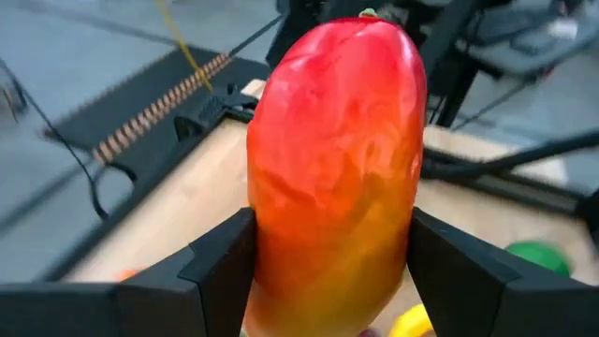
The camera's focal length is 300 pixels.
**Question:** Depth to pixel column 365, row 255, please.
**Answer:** Somewhere near 9cm.

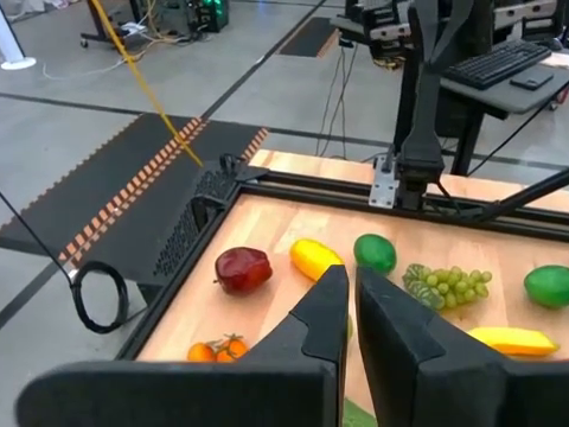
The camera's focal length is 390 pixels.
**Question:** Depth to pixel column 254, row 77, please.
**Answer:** Somewhere near 363cm.

